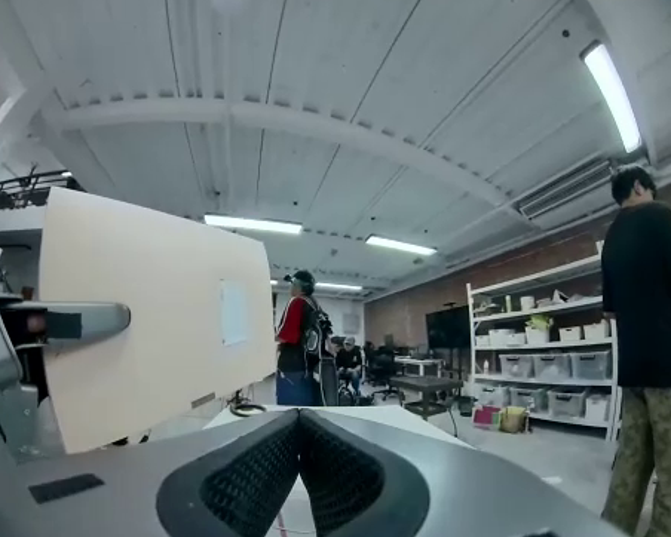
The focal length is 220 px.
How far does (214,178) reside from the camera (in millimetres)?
2322

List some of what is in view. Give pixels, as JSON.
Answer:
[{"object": "case", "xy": [149, 313]}]

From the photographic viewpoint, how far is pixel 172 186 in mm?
2304

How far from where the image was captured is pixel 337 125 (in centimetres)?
179.0

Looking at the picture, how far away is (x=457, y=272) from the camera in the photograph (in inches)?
164.71

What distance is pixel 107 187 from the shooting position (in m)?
2.014

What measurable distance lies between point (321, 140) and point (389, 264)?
11.068ft

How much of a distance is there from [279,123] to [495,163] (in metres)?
2.188

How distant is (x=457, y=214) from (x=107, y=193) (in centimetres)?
482.6

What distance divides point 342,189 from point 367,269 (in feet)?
8.958

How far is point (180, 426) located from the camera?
1.742 m

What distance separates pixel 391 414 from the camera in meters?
0.856

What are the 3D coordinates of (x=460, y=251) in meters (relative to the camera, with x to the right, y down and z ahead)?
(2.417, -0.376, 4.178)

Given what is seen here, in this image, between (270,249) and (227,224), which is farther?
(270,249)

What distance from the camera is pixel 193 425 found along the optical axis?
1855mm

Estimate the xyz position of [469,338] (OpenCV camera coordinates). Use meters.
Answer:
(2.290, 1.107, 3.438)

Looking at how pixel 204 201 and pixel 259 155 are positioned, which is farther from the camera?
pixel 204 201

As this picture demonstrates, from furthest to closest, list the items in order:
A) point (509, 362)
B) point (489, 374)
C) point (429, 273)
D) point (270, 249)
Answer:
point (429, 273) → point (270, 249) → point (489, 374) → point (509, 362)
